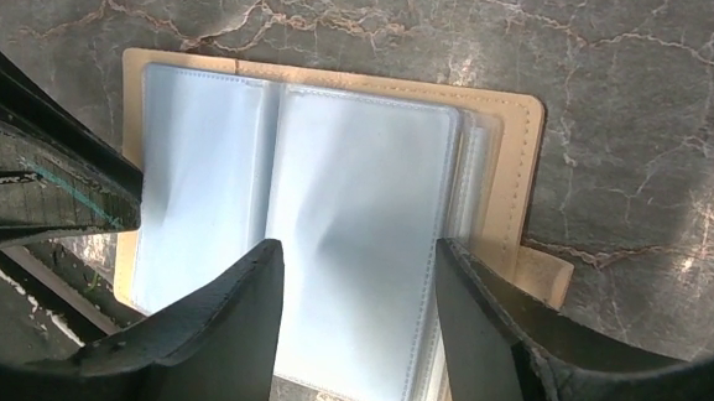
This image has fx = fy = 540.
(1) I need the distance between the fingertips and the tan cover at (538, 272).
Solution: 5.0 cm
